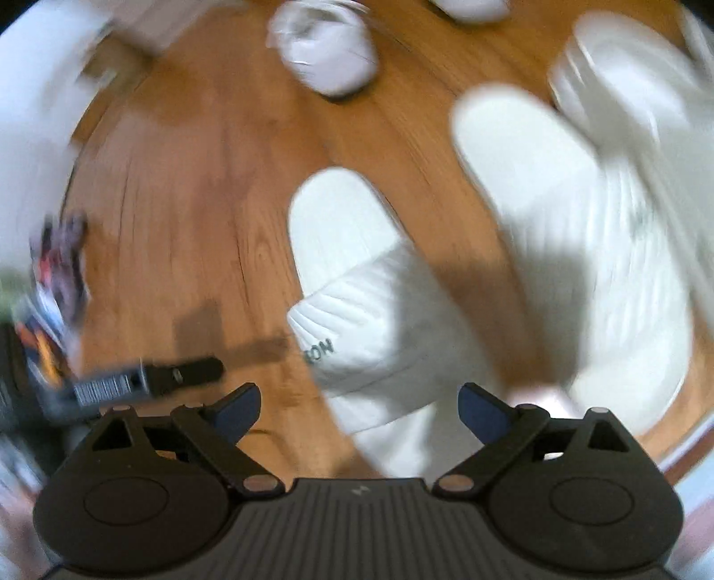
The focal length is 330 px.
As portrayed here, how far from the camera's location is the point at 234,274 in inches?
12.31

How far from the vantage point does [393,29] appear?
27.7 cm

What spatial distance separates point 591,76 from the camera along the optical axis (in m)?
0.15

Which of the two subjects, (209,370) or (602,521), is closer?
(602,521)

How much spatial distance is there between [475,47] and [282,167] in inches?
8.89

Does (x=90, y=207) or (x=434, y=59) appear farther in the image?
(x=90, y=207)

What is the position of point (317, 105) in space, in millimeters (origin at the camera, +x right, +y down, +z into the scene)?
(-43, -214, 304)

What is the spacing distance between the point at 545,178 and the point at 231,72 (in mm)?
526

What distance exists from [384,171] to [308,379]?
6.85 inches

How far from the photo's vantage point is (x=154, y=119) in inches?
23.37

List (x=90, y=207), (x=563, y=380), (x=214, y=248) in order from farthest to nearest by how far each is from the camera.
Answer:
(x=90, y=207) > (x=214, y=248) > (x=563, y=380)

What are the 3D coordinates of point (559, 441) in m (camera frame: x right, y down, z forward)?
(0.055, 0.036, 0.074)

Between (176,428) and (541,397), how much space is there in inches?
7.12

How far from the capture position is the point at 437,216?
221mm

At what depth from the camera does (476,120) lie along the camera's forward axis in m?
0.20

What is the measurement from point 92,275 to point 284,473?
71.9 cm

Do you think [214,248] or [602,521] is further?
[214,248]

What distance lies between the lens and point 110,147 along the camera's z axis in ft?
2.69

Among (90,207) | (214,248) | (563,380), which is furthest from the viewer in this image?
(90,207)

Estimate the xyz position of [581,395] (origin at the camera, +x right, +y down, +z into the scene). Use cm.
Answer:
(12.6, 4.9, 15.4)

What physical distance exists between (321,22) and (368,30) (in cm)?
9.1

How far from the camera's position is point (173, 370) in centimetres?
15.6

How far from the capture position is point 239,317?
30.0 centimetres
